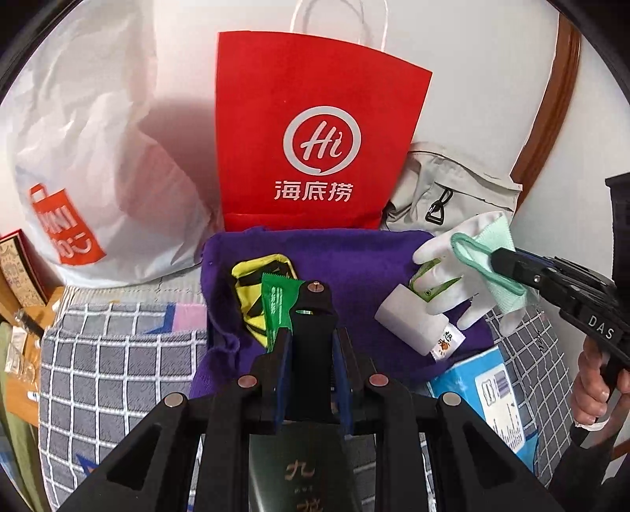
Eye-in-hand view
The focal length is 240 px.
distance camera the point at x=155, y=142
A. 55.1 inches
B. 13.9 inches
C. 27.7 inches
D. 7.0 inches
D
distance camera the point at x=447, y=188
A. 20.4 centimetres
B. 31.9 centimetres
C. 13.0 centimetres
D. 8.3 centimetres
B
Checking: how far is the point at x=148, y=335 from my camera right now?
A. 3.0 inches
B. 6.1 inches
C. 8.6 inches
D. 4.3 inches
C
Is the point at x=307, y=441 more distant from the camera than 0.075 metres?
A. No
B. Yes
B
